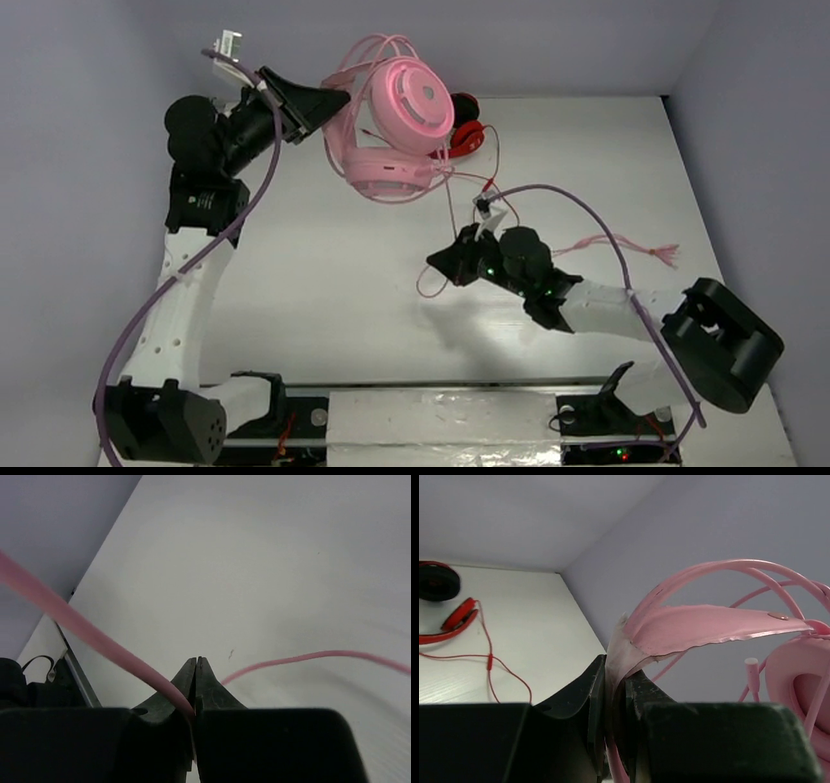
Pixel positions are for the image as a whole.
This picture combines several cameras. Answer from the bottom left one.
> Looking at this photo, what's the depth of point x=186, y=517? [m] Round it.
Around 0.40 m.
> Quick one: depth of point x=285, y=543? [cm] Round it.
Around 28 cm.
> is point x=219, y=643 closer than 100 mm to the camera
No.
